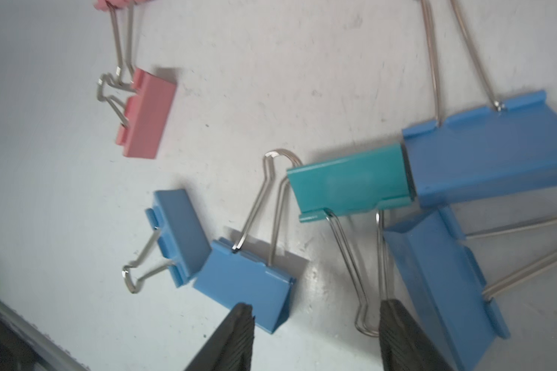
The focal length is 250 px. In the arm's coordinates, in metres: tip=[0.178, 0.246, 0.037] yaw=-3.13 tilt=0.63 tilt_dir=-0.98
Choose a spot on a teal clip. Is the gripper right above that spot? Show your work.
Teal clip: at (347, 178)
Going straight down, the gripper lands at: (323, 285)
Error right in the image ≈ 0.014 m
Error up in the image ≈ 0.046 m
Image right, in the arm's axes = (cos(yaw), sin(yaw)) = (cos(-3.13), sin(-3.13)) = (-1.000, -0.012)
Image up, in the arm's axes = (-sin(yaw), cos(yaw)) = (0.012, -1.000)
Move = error right × image right + error up × image up = 0.014 × (-1.000, -0.012) + 0.046 × (0.012, -1.000) = (-0.013, -0.046) m
Goal = tip + move = (0.178, 0.246) + (-0.013, -0.046) = (0.165, 0.200) m
Distance to move = √((-0.013)² + (-0.046)²) = 0.048 m
Lined up (within 0.02 m)? 0.048 ≥ 0.02, so no
